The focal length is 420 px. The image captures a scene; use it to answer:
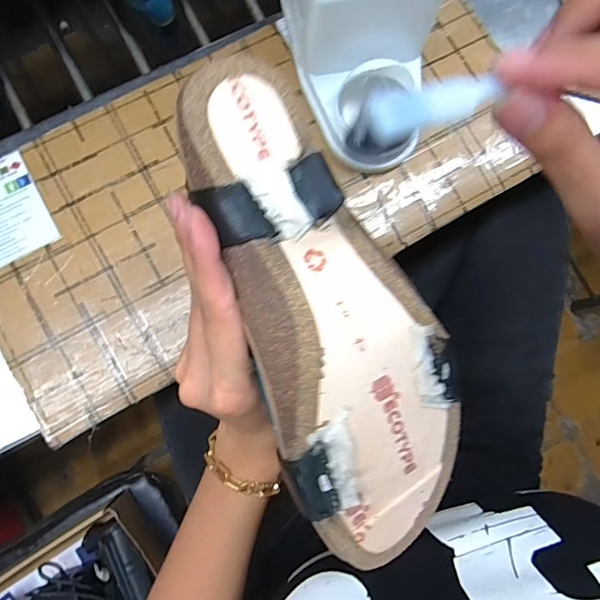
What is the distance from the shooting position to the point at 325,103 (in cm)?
34.1

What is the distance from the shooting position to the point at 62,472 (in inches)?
42.21

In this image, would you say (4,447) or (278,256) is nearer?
(278,256)

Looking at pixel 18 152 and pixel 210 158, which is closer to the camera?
pixel 210 158

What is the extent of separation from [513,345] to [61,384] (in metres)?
0.453

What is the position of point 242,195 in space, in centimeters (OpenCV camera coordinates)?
(-2.4, -4.4, 17.9)

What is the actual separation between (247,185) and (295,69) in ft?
0.771

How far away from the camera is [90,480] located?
1091 mm

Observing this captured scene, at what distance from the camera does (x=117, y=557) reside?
472mm

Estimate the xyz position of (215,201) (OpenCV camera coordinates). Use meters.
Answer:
(-0.036, -0.043, 0.182)

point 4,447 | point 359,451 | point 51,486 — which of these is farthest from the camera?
point 51,486

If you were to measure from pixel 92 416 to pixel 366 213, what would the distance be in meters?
0.277

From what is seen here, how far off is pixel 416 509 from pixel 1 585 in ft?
1.851

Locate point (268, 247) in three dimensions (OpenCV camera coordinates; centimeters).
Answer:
(-1.4, -2.2, 17.9)

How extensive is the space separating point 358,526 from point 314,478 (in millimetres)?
35

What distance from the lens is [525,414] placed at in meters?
0.488

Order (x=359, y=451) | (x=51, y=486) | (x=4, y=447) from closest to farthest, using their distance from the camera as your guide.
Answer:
(x=359, y=451) → (x=4, y=447) → (x=51, y=486)

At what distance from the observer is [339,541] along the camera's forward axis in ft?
0.583

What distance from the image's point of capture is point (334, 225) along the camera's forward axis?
187 millimetres

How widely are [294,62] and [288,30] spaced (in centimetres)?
3.6

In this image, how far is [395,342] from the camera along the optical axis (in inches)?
7.02

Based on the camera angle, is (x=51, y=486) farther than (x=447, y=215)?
Yes

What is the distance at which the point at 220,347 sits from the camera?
0.610ft
